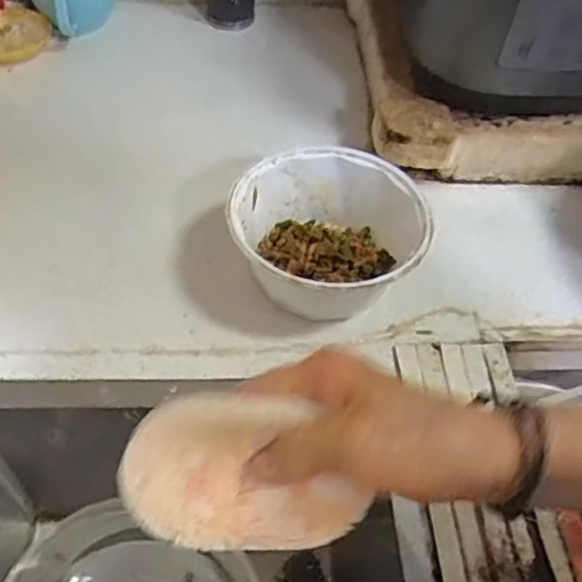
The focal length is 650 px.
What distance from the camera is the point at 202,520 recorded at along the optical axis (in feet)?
0.984

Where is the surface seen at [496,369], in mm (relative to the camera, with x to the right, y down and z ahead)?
(170, 65, 548)

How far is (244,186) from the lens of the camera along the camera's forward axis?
561 mm

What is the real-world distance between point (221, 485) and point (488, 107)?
51.4 centimetres

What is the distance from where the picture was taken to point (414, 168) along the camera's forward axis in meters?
0.668

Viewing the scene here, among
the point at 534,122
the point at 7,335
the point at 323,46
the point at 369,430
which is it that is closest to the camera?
the point at 369,430

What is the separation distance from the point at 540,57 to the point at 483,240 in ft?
0.567

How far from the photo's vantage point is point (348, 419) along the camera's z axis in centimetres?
27.0

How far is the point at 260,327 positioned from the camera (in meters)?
0.558

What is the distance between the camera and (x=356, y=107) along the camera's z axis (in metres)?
0.795

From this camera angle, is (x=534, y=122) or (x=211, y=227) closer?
(x=211, y=227)

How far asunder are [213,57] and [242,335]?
15.85 inches

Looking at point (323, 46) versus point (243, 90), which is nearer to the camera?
point (243, 90)

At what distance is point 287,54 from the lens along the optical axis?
33.35 inches

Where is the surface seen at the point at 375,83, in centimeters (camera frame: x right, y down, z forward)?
(9.7, -24.1, 76.6)

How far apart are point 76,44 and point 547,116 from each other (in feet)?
1.816

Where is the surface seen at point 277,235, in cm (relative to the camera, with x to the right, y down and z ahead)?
(-1.4, -5.2, 60.6)

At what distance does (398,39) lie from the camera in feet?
2.298

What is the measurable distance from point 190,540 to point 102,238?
1.257 feet

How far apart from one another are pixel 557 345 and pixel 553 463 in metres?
0.317

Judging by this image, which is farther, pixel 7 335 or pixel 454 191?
pixel 454 191

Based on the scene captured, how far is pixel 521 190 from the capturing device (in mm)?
699

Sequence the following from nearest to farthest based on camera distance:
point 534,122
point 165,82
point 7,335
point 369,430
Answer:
point 369,430
point 7,335
point 534,122
point 165,82
